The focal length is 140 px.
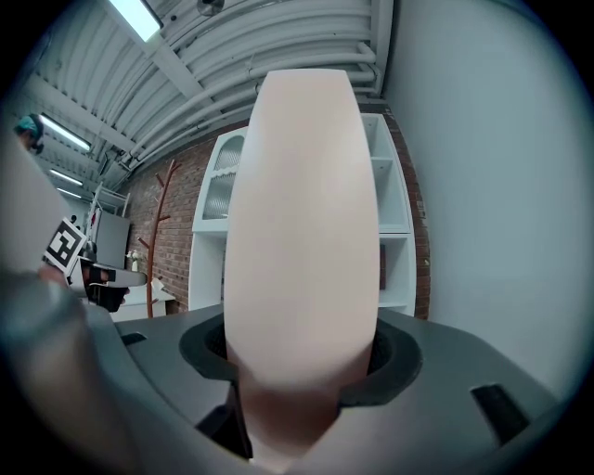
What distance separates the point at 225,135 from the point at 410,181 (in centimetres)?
123.7

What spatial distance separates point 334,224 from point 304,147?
0.150 feet

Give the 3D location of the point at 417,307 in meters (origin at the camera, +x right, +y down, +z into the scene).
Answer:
(0.700, 0.431, 0.629)

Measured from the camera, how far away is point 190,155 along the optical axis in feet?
4.161

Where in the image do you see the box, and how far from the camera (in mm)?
(302,240), 63 mm

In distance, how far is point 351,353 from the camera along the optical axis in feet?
0.178

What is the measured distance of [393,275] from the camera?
0.518 metres

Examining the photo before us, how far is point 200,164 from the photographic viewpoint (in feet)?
3.879

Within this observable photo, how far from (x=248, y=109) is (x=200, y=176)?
806mm

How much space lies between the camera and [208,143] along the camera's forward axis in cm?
123.6

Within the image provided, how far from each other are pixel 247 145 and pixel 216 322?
98 millimetres

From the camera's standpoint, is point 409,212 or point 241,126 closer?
point 409,212

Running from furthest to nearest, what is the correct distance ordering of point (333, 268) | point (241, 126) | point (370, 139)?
point (241, 126) → point (370, 139) → point (333, 268)

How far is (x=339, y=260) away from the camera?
0.199ft

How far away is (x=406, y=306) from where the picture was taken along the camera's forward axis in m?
0.398

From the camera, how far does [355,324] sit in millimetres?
56

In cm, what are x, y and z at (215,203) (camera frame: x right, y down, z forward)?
(-40.9, -15.4, 62.4)

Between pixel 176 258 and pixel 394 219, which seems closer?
pixel 394 219
